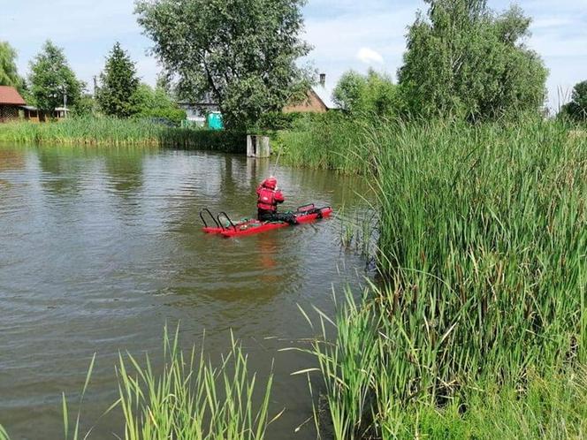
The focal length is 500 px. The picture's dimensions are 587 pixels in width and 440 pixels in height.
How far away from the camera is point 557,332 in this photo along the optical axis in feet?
12.1

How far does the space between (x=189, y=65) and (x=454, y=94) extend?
16.6m

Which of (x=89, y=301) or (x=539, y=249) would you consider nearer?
(x=539, y=249)

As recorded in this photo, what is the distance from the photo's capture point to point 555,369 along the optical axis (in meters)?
3.63

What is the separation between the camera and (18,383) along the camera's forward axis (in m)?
4.63

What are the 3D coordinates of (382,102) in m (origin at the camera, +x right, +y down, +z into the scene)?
(7.70, -10.15, 43.25)

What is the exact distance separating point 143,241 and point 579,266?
25.9 ft

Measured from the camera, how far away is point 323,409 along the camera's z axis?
14.2ft

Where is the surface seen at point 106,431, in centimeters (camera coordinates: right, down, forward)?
(-149, 169, 397)

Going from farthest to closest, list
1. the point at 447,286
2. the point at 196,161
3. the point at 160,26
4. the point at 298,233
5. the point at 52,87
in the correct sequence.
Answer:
the point at 52,87
the point at 160,26
the point at 196,161
the point at 298,233
the point at 447,286

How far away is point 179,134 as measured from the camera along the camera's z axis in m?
36.1

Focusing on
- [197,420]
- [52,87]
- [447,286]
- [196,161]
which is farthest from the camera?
[52,87]

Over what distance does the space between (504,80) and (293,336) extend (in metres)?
28.3

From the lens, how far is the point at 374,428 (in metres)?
3.93

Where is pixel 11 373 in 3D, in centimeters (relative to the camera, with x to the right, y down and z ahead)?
(-272, 148, 480)

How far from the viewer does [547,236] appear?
398 centimetres

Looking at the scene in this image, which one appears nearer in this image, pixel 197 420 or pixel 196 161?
pixel 197 420

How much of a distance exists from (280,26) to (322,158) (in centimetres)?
1410

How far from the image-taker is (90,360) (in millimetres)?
5043

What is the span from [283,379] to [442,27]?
28270mm

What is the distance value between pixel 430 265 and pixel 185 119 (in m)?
50.2

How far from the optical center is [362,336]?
3.46 meters

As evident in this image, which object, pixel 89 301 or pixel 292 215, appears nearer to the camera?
pixel 89 301
